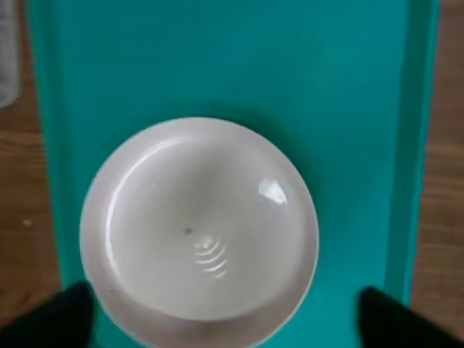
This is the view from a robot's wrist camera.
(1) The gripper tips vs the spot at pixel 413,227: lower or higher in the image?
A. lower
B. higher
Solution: A.
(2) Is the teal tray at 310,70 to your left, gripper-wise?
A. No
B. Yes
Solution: A.
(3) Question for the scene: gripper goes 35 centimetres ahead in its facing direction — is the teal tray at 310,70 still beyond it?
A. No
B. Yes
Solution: A.
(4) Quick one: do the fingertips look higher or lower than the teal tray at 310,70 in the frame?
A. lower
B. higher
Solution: A.
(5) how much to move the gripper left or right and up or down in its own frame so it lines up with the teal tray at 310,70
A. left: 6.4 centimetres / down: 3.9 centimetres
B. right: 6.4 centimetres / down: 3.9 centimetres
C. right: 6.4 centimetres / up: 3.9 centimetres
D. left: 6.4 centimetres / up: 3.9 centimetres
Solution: C.
